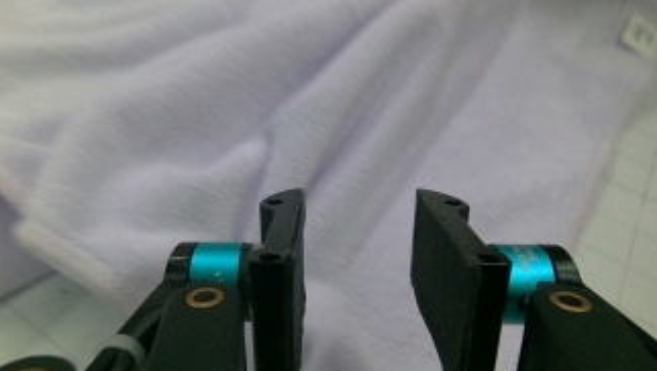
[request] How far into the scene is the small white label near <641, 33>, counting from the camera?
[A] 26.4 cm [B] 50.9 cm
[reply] A
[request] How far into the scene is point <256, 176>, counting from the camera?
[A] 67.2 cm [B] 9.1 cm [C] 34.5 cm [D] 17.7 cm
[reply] D
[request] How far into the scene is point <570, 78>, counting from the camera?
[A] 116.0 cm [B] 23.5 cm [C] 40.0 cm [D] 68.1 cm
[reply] B
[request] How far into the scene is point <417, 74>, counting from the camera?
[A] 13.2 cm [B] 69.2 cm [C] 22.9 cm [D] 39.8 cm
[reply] C
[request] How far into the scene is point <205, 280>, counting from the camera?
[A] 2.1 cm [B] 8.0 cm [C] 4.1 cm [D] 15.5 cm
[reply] B
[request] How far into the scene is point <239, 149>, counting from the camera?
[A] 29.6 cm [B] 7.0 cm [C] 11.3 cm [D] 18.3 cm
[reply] D
